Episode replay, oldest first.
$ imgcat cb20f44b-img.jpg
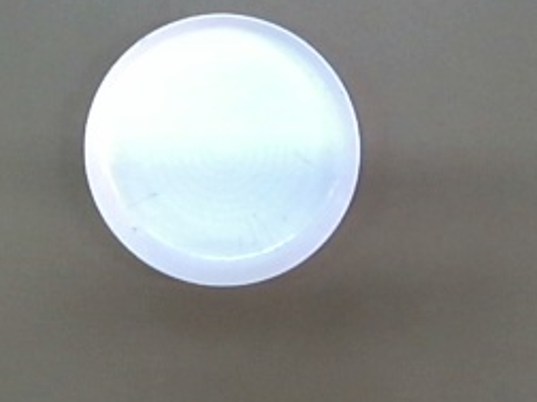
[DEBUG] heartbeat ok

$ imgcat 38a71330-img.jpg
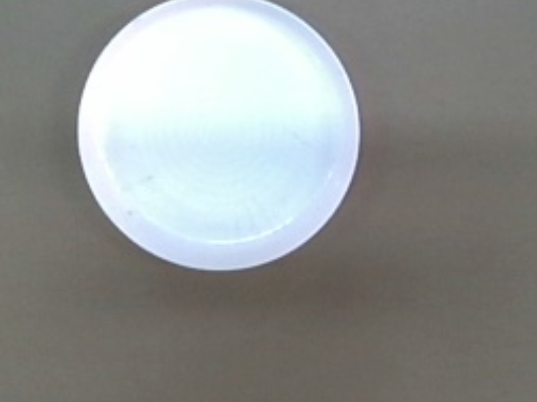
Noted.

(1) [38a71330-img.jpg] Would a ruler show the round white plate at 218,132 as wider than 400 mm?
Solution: no
